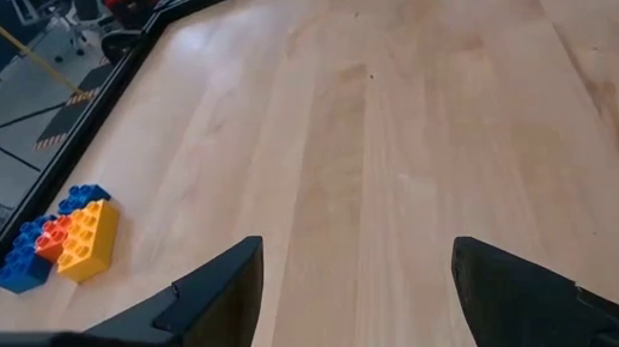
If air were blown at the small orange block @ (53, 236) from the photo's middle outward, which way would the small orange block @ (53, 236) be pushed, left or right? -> left
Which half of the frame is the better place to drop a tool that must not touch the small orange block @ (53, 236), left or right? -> right
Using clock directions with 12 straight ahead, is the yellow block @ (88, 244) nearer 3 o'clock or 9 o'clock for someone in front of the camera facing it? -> 3 o'clock
